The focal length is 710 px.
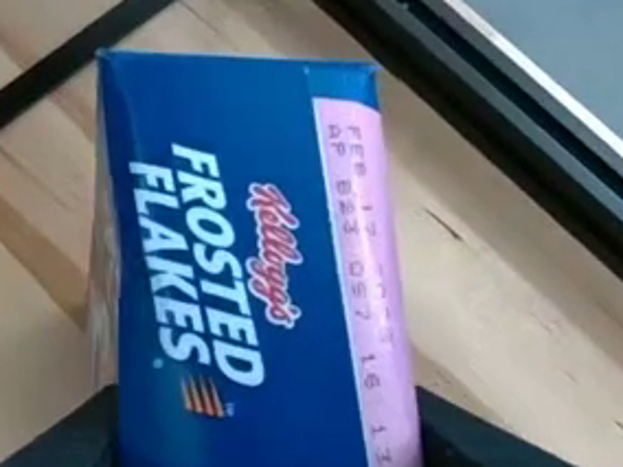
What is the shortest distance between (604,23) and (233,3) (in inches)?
47.32

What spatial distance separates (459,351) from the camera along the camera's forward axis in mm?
231

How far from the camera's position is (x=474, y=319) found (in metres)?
0.236

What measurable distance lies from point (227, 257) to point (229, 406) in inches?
0.72

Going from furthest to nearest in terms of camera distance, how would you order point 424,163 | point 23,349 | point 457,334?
point 424,163
point 457,334
point 23,349

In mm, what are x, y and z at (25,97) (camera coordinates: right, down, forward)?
(-94, -45, 226)

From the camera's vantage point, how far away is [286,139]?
0.097 meters

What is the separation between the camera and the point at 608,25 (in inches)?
51.72

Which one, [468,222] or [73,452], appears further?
[468,222]

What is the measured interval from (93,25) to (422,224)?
0.130m

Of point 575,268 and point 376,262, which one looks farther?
point 575,268

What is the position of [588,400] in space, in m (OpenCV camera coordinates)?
(0.086, 0.053, 0.235)

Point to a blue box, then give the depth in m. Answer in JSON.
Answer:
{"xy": [255, 312], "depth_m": 0.085}

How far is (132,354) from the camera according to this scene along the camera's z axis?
0.080 m

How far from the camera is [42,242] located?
8.28 inches

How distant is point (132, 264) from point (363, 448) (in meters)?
0.035

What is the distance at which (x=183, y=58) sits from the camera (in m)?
0.099

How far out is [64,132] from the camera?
0.740 ft
